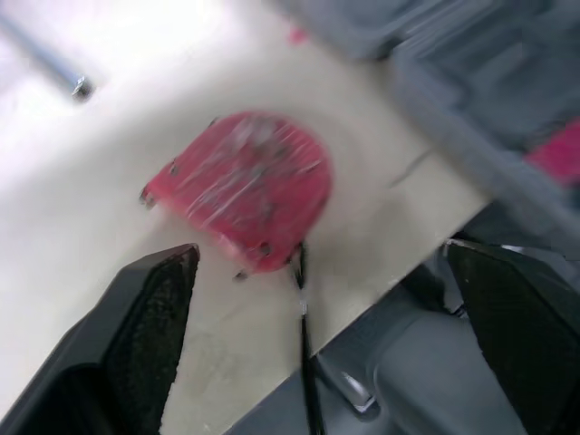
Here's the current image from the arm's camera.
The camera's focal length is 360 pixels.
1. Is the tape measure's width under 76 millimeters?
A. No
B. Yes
B
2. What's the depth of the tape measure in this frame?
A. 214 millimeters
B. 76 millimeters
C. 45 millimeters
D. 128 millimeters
D
